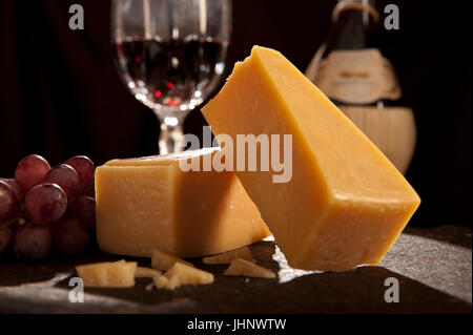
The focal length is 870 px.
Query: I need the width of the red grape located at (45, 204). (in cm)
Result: ~2.1 centimeters
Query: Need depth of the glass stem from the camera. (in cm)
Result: ~60.4 centimeters
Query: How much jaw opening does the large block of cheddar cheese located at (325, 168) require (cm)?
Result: ~6.5 centimeters
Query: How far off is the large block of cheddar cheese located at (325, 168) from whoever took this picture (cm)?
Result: ~42.8 centimeters
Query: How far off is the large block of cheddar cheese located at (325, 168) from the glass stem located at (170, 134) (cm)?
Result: ~19.9 centimeters
